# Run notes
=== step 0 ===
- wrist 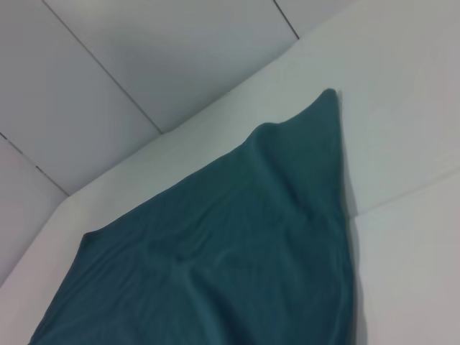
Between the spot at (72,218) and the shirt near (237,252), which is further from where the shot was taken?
spot at (72,218)
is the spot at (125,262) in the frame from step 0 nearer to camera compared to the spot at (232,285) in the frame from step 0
No.
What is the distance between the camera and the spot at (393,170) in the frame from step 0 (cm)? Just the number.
40.6
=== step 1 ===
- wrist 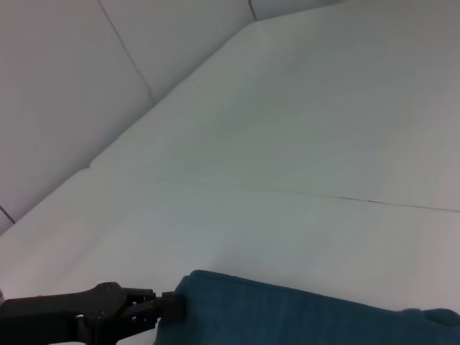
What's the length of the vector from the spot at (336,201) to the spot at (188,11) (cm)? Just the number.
69.9
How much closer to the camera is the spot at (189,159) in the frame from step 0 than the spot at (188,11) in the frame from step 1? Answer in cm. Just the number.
19.7
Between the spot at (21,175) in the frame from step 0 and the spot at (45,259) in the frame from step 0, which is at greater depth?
spot at (21,175) in the frame from step 0
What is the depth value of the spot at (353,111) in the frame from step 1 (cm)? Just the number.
59.3
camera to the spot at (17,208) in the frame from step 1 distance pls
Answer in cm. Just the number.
78.8
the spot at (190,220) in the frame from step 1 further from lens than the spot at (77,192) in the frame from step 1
No.
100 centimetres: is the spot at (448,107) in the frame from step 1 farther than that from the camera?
No.
